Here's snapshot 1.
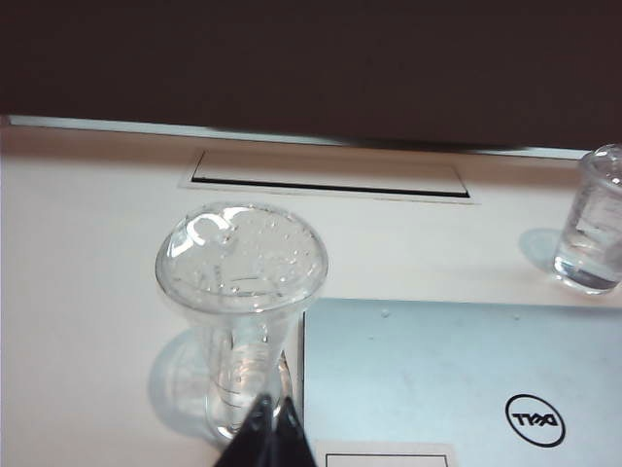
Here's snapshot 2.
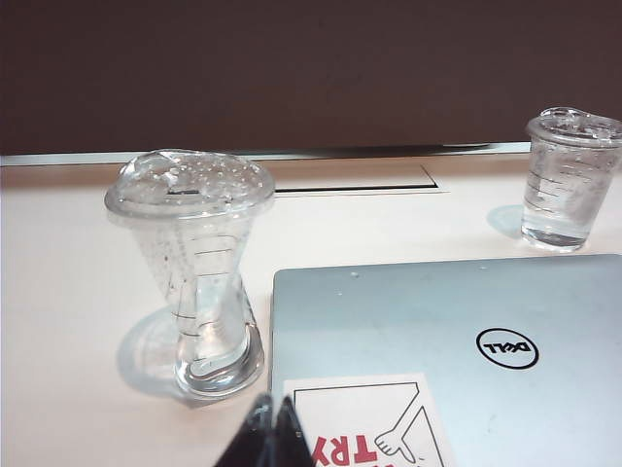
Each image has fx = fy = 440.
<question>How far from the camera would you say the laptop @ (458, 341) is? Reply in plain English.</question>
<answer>It's about 12.4 inches away.</answer>
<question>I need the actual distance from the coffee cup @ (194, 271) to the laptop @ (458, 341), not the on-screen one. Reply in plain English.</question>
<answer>That's roughly 7.5 inches.</answer>
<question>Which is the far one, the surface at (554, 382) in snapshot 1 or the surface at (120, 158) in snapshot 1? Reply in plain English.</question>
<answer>That's the surface at (120, 158) in snapshot 1.</answer>
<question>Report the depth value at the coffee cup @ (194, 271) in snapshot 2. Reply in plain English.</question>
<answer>The coffee cup @ (194, 271) in snapshot 2 sits about 9.5 inches away.</answer>
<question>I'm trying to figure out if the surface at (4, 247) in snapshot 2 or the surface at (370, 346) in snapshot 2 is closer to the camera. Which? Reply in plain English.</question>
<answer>The closer one is the surface at (370, 346) in snapshot 2.</answer>
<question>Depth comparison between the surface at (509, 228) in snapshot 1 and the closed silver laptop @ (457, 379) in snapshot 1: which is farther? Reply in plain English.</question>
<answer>The surface at (509, 228) in snapshot 1, it's more distant.</answer>
